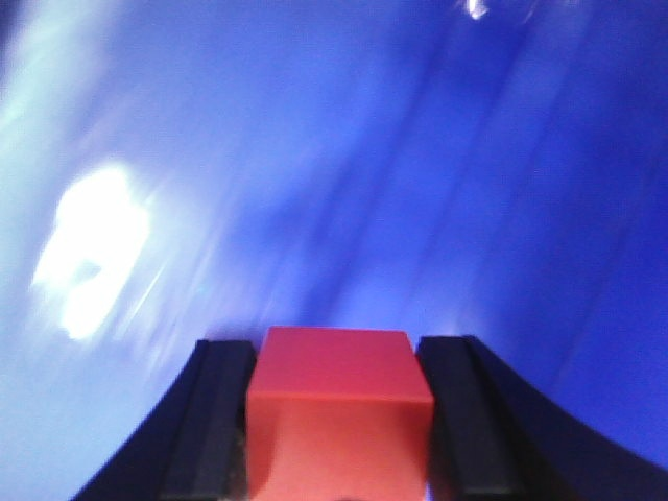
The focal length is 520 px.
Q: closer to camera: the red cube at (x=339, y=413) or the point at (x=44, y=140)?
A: The red cube at (x=339, y=413)
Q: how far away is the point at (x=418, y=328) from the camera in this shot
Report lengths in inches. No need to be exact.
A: About 10 in
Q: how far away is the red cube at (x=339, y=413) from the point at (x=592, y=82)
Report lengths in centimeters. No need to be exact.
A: About 24 cm
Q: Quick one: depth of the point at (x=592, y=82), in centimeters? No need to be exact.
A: About 26 cm
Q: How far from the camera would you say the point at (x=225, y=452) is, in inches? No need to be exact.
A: About 3 in
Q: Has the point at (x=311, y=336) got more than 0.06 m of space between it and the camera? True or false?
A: True
